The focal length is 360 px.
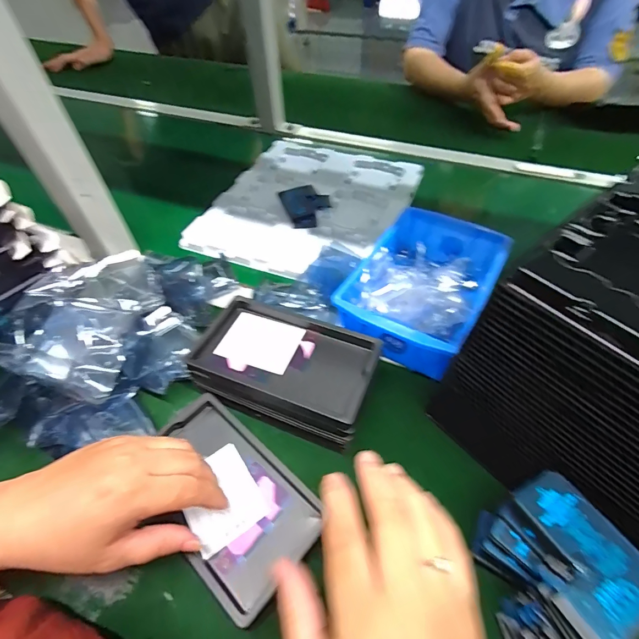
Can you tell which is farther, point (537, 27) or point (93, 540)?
point (537, 27)

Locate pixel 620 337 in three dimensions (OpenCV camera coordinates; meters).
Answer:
(0.151, 0.009, 0.181)

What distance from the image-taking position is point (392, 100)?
34.42 inches

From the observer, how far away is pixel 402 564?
0.17 m

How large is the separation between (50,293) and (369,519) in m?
0.37

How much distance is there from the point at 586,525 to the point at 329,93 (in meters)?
1.01

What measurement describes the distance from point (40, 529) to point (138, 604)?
0.348 feet

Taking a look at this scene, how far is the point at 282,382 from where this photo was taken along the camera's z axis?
312mm

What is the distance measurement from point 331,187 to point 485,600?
550 mm

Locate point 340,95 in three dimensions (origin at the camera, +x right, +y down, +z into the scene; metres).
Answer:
(0.054, -0.574, 0.922)

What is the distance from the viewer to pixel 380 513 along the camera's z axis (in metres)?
0.18

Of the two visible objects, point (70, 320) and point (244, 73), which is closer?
point (70, 320)

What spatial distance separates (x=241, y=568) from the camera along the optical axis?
261 mm

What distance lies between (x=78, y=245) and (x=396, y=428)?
536 mm

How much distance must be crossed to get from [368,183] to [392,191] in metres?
0.06

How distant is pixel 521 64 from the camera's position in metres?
0.65

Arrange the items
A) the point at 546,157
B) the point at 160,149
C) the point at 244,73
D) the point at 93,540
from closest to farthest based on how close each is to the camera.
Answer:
the point at 93,540, the point at 546,157, the point at 160,149, the point at 244,73

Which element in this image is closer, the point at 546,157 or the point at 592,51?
the point at 546,157

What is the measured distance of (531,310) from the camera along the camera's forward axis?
0.21 meters

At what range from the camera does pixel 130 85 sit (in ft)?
3.30

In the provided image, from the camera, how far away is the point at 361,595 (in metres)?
0.16

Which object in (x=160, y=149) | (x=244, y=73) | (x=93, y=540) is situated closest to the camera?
(x=93, y=540)

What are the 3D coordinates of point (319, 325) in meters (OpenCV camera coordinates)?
(0.000, 0.006, 0.352)
